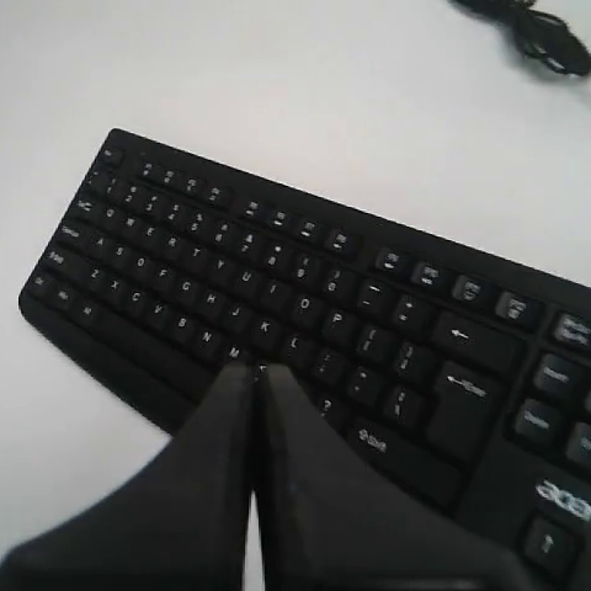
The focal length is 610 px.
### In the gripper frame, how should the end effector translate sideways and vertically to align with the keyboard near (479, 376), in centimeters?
right: 9.6 centimeters, then down: 5.6 centimeters

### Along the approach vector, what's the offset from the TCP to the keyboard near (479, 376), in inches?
4.7 inches

